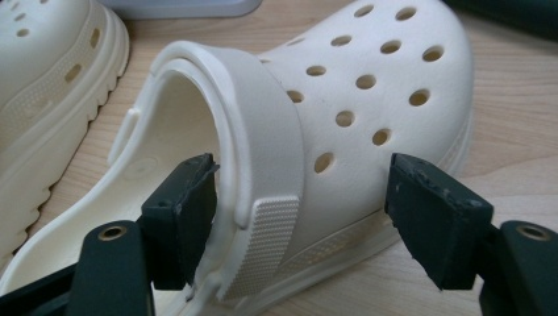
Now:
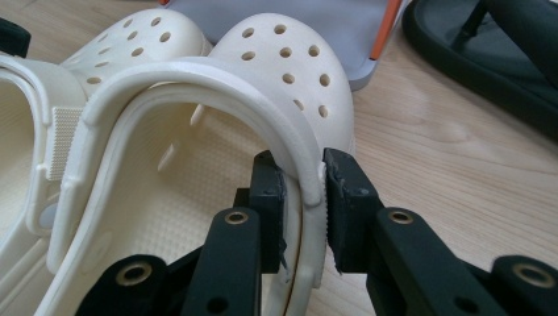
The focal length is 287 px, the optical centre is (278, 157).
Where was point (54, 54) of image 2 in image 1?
out of view
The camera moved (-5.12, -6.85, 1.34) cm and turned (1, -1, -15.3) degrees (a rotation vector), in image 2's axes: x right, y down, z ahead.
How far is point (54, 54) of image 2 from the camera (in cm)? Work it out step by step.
Match in image 1: out of view, so can't triangulate
Depth ≈ 30.5 cm
